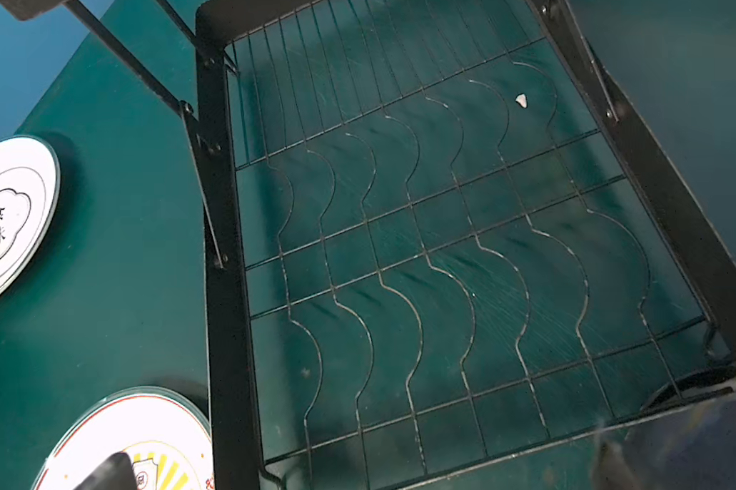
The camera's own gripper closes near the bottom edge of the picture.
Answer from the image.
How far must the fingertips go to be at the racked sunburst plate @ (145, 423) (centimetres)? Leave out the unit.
33.0
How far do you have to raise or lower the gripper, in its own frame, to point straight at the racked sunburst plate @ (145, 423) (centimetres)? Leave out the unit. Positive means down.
21.9
